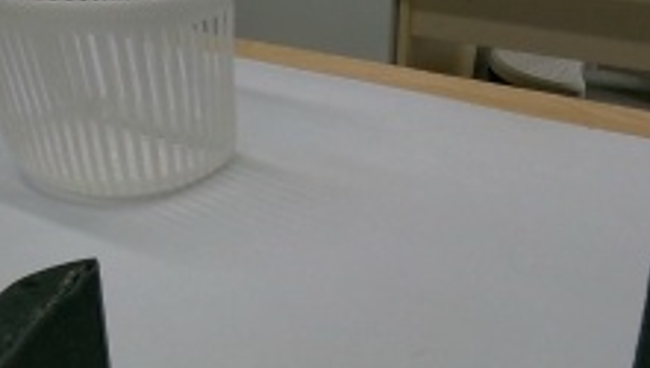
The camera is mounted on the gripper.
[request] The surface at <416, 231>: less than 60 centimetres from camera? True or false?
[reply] true
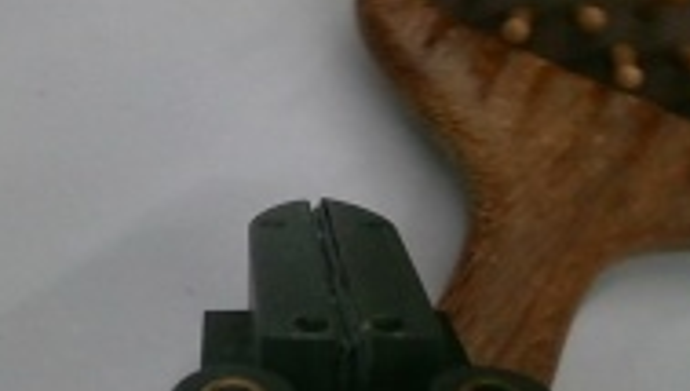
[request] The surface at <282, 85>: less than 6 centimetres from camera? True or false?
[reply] false
